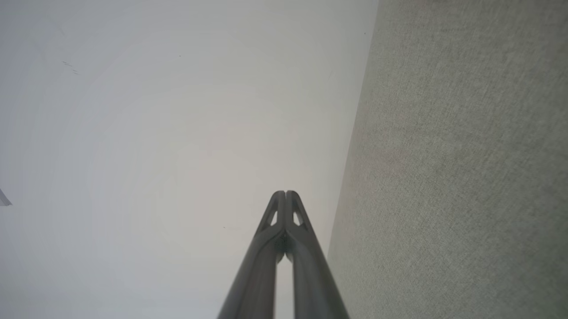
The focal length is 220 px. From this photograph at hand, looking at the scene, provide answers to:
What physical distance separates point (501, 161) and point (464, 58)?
73mm

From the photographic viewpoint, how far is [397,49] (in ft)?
0.76

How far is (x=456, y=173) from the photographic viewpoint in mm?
150

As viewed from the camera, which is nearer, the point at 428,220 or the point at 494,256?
the point at 494,256

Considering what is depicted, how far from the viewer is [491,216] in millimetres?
126

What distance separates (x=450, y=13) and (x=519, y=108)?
9.1 cm

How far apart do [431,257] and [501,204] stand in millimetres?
77

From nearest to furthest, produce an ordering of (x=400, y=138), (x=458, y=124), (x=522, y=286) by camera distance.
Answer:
(x=522, y=286) < (x=458, y=124) < (x=400, y=138)

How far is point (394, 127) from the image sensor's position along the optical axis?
0.23 m

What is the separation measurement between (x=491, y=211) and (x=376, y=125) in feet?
0.57

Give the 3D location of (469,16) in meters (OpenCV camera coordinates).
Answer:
(0.124, -0.096, 0.138)

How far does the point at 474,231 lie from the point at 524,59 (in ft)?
0.34

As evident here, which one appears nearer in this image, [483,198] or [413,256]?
[483,198]

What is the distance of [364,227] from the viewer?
1.021 feet

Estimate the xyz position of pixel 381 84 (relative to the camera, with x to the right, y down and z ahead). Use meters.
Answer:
(0.124, -0.095, 0.273)

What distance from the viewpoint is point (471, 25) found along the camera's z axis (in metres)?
0.14

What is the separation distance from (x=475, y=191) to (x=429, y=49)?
0.12 meters

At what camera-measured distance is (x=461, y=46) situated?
0.14 meters

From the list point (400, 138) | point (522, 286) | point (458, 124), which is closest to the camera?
point (522, 286)

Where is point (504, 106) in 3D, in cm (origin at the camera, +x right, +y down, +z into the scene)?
(12.4, -3.0, 11.7)

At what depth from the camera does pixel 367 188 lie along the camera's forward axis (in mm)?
306

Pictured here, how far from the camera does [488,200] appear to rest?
12.7cm

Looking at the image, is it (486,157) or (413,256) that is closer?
(486,157)
